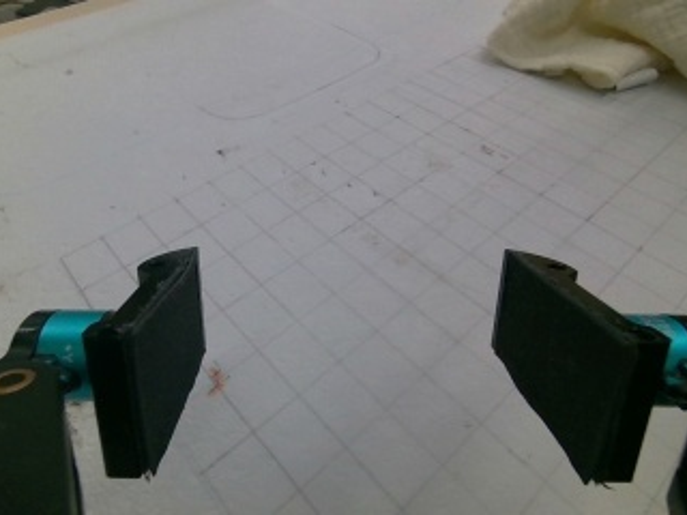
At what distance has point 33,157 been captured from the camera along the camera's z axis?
247 mm

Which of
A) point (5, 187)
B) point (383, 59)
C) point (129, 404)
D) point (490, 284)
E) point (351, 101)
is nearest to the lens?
point (129, 404)

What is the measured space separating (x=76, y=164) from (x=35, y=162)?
0.96 inches

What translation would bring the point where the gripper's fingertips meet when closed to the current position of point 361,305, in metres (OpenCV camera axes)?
(0.007, 0.012, 0.077)

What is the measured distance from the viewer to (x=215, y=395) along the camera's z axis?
16.1 centimetres

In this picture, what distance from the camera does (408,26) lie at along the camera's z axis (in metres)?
0.38

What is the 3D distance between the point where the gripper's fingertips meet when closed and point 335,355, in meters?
0.07

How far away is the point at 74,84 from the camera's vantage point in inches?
11.84

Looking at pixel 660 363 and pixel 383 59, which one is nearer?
pixel 660 363

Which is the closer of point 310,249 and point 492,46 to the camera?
point 310,249

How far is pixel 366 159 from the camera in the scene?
25.6 centimetres

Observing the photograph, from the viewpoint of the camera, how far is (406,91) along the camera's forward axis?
0.31 metres

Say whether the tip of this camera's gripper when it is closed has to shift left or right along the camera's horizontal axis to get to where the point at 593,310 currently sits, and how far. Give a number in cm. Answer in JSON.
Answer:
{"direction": "right", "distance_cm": 4.1}

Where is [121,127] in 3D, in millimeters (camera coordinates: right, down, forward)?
(-133, -78, 268)

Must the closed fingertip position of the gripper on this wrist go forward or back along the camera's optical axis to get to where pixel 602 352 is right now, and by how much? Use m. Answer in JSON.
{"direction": "back", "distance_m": 0.038}

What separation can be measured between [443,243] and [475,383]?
0.07 metres

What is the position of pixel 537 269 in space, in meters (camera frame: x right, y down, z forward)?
(0.038, 0.002, 0.095)

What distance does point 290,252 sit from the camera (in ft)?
0.68

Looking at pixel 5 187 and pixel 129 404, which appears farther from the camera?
pixel 5 187

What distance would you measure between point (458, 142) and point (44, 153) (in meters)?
0.23

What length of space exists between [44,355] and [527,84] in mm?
325

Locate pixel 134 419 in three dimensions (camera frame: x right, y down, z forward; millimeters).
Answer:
(-33, 25, 70)

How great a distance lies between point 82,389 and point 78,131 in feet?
0.80

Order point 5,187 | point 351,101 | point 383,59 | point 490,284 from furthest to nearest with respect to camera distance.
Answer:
point 383,59
point 351,101
point 5,187
point 490,284

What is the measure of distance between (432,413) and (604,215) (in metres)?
0.14

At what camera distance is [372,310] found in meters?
0.19

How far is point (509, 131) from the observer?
0.28m
